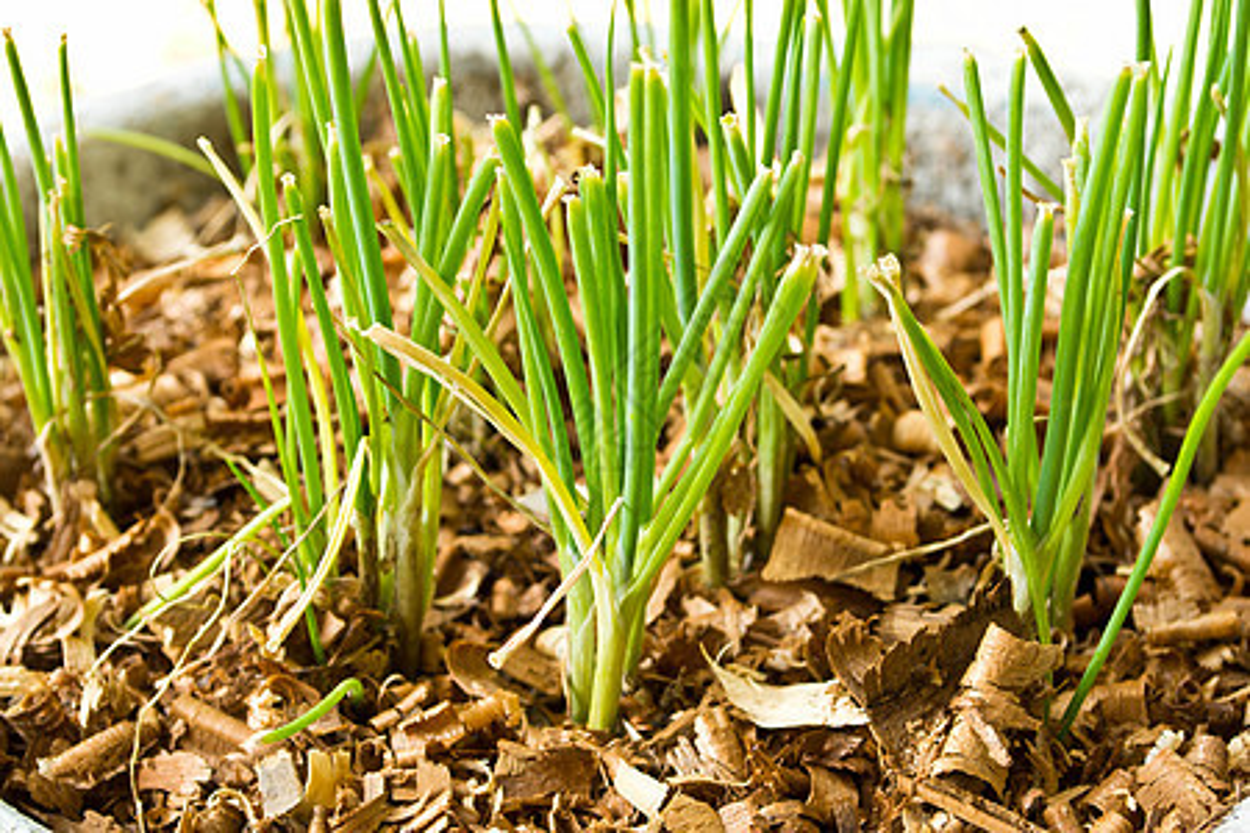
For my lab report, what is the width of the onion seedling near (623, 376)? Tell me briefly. About 0.084 m.
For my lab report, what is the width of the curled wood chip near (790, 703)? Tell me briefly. About 0.009 m.
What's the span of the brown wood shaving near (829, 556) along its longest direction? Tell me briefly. It's about 0.031 m long.
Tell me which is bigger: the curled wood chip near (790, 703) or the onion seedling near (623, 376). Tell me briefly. The bigger one is the onion seedling.
